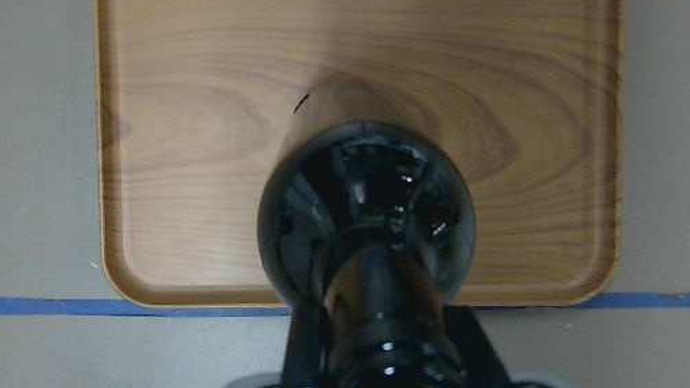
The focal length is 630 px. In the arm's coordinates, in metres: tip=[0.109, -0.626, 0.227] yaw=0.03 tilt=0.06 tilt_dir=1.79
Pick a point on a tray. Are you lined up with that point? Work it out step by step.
Tray: at (491, 28)
Where the gripper would land: (358, 195)
Offset right in the image ~ 0.081 m
Offset up in the image ~ 0.101 m
Image right, in the arm's axes = (cos(yaw), sin(yaw)) = (cos(0.03), sin(0.03)) = (1.000, 0.030)
Image up, in the arm's axes = (-sin(yaw), cos(yaw)) = (-0.030, 1.000)
Move = offset right * image right + offset up * image up = 0.081 * (1.000, 0.030) + 0.101 * (-0.030, 1.000) = (0.078, 0.103) m
Target = tip + move = (0.109, -0.626) + (0.078, 0.103) = (0.187, -0.523) m
Distance to move = sqrt(0.078**2 + 0.103**2) = 0.129 m
Lined up (within 0.02 m)? 0.129 >= 0.02, so no
